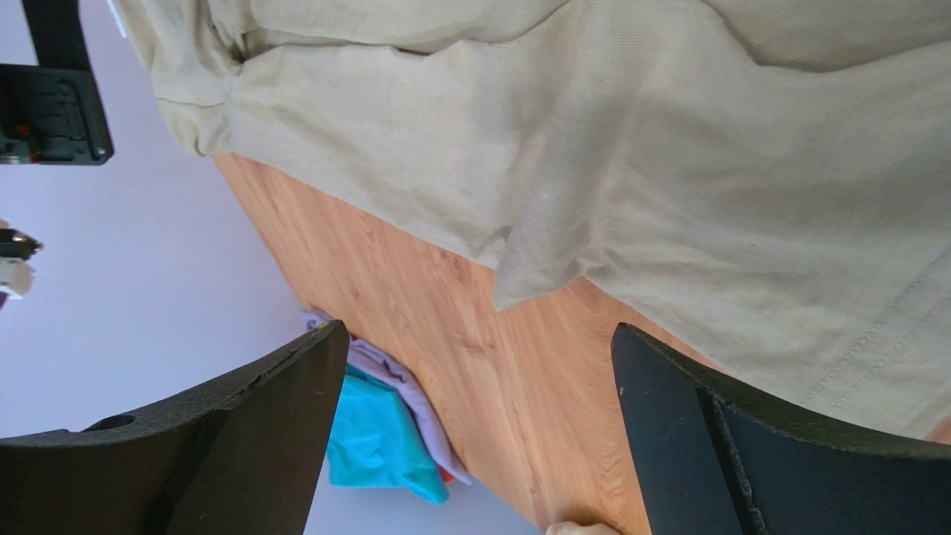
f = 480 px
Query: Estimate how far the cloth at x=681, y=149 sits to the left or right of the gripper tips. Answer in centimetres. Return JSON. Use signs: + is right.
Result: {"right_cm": 6.3}
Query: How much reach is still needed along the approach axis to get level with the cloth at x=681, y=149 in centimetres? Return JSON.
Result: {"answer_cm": 4.6}
